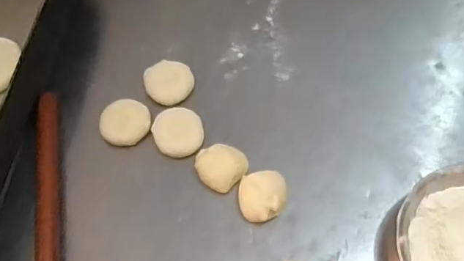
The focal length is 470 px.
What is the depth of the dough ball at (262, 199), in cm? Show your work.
Edges: (262, 170), (262, 222)
Physical size ≈ 6.5 cm
Size in pixels = 222 − 170 = 52 px
Distance = focal length × physical size / size in pixels = 470 × 6.5 / 52 = 58.8 cm
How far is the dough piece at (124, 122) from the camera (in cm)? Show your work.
Edges: (98, 123), (151, 123)
Physical size ≈ 7.1 cm
Size in pixels = 151 − 98 = 53 px
Distance = focal length × physical size / size in pixels = 470 × 7.1 / 53 = 63.0 cm
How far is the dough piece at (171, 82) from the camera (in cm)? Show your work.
Edges: (143, 82), (195, 82)
Physical size ≈ 7.3 cm
Size in pixels = 195 − 143 = 52 px
Distance = focal length × physical size / size in pixels = 470 × 7.3 / 52 = 66.0 cm
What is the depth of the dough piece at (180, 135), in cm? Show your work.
Edges: (151, 132), (204, 132)
Physical size ≈ 7.1 cm
Size in pixels = 204 − 151 = 53 px
Distance = focal length × physical size / size in pixels = 470 × 7.1 / 53 = 63.0 cm
